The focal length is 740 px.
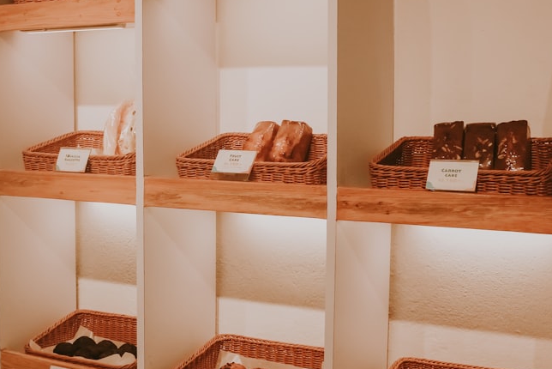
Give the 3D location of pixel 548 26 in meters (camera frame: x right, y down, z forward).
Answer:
(0.74, -0.43, 1.98)

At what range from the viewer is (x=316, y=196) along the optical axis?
6.30ft

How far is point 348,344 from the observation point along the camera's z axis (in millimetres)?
1990

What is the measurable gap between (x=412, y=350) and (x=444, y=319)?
0.14 metres

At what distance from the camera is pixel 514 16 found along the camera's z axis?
2.02 meters

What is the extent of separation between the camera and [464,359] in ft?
7.04

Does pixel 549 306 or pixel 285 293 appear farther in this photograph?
pixel 285 293

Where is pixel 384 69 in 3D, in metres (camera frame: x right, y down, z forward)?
(0.31, -0.33, 2.14)

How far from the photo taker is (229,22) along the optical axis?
2495 millimetres

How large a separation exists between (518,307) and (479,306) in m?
0.11

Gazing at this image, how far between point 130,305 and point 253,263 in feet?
1.93

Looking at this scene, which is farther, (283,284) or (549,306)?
(283,284)

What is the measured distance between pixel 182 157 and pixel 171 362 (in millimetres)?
656

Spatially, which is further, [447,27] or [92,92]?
[92,92]

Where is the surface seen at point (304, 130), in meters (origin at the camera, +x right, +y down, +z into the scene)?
(0.08, -0.16, 2.16)

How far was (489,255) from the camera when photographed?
2.08 meters

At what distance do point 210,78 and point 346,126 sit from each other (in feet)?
2.40

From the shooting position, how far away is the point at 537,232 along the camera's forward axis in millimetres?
1637

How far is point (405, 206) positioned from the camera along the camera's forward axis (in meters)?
1.79

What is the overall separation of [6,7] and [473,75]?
60.8 inches

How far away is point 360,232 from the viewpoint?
2.01 m
